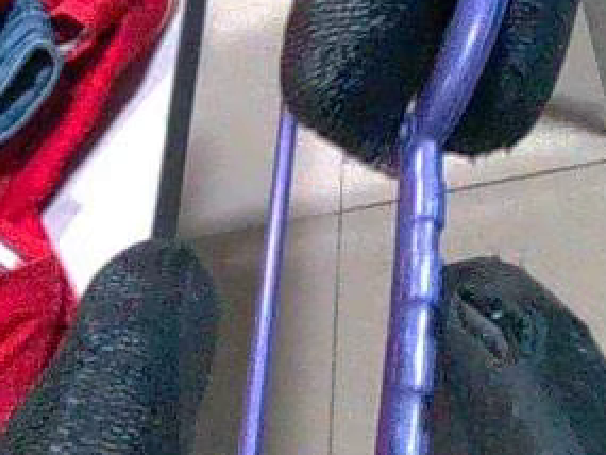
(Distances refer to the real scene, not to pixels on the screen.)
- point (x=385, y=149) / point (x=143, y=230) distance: 24.0 cm.
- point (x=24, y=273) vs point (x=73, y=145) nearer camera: Point (x=24, y=273).
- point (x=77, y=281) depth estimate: 33.2 cm.
